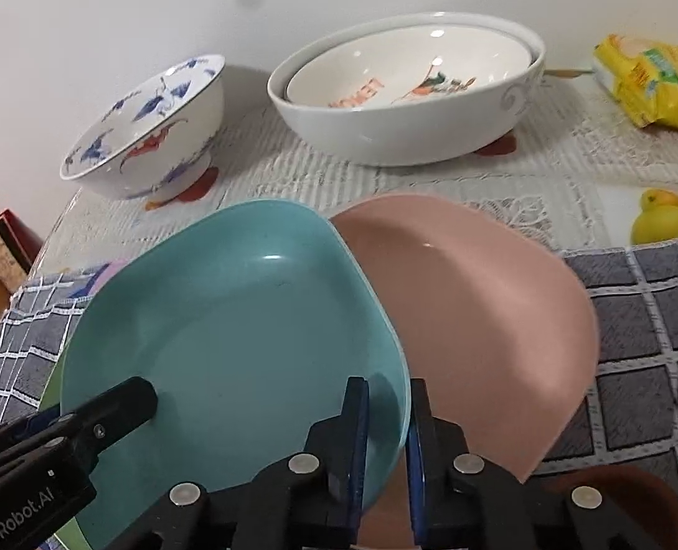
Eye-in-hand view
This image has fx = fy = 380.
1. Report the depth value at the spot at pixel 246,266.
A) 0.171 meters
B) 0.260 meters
A
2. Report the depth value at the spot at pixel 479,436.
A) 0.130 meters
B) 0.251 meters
A
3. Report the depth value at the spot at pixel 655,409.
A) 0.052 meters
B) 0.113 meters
B
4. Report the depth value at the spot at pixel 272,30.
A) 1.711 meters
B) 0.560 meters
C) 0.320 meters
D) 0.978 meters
C
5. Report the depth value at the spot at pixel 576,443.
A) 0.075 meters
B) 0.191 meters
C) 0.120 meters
C
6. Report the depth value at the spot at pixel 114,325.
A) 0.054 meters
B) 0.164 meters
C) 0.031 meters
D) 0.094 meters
B
